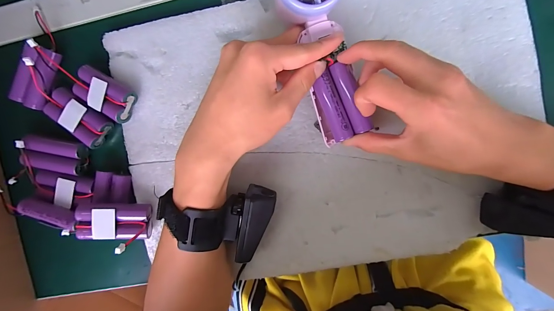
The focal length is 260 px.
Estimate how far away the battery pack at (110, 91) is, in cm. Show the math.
Opposite edges: (73, 84), (131, 116)
Actual size ≈ 6.8 cm
Size in pixels = sqrt((131 - 73)^2 + (116 - 84)^2) = 66 px
Depth = focal length * actual size / size in pixels = 260 * 6.8 / 66 = 26.8 cm
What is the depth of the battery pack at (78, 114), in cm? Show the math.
Opposite edges: (51, 93), (108, 133)
Actual size ≈ 7.5 cm
Size in pixels = sqrt((108 - 51)^2 + (133 - 93)^2) = 70 px
Depth = focal length * actual size / size in pixels = 260 * 7.5 / 70 = 27.9 cm
